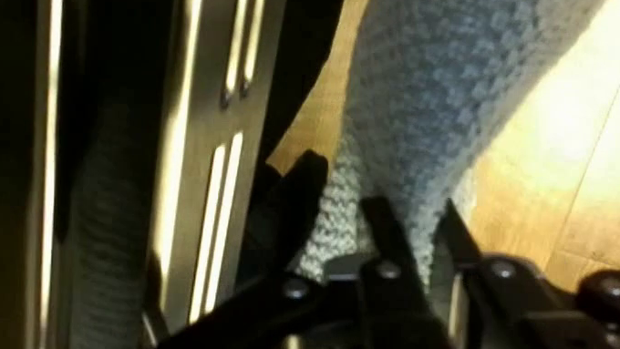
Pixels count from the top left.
Question: What's the z-distance of point (286, 28) from the camera, in centimetres? Just the number.
Answer: 22.3

Question: Estimate the distance from the camera to point (41, 292). Give it in centimetres. Just the number.
Answer: 13.7

Question: How far off is point (350, 257) from whoever took this picture, in centimetres? Just the number.
Answer: 14.3

